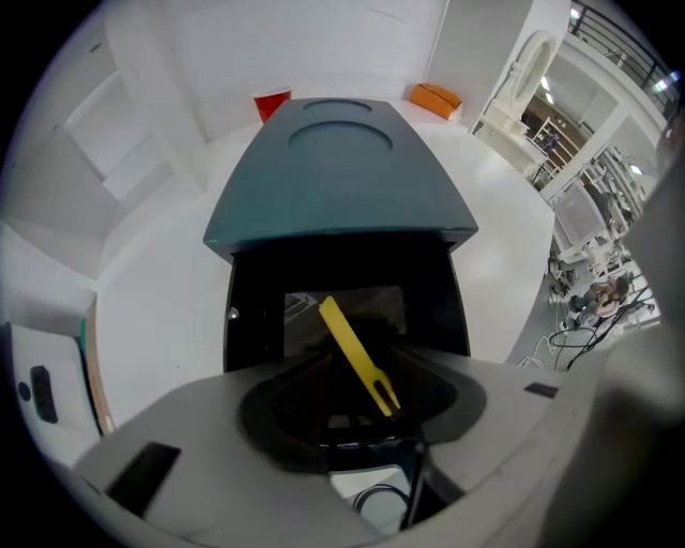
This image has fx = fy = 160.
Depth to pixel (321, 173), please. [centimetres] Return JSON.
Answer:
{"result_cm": 9.0}
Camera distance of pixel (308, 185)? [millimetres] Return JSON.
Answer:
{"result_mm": 86}
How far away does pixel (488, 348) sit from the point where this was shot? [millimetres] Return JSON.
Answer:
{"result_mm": 134}
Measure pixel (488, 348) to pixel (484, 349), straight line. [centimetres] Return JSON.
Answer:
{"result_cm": 0.7}
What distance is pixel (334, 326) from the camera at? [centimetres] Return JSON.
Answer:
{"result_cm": 9.9}
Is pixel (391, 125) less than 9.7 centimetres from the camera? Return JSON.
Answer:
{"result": false}
